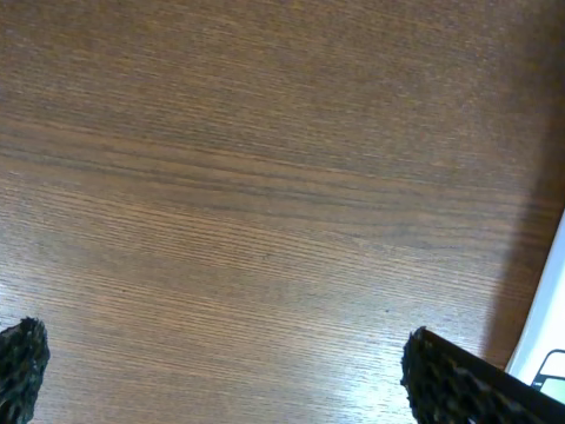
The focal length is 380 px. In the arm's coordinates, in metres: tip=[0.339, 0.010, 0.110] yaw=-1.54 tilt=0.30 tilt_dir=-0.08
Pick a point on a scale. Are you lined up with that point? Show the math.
Scale: pixel (559, 357)
Spot straight below the gripper: (224, 239)
Offset right in the image ≈ 0.188 m
Offset up in the image ≈ -0.064 m
Image right, in the arm's axes = (cos(yaw), sin(yaw)) = (cos(-1.54), sin(-1.54)) = (0.031, -1.000)
Image up, in the arm's axes = (-sin(yaw), cos(yaw)) = (1.000, 0.031)
Move = offset right * image right + offset up * image up = 0.188 * (0.031, -1.000) + (-0.064) * (1.000, 0.031) = (-0.058, -0.190) m
Target = tip + move = (0.339, 0.010) + (-0.058, -0.190) = (0.281, -0.180) m
Length of the move = sqrt((-0.058)^2 + (-0.190)^2) = 0.199 m
Lined up (within 0.02 m)? 0.199 >= 0.02, so no
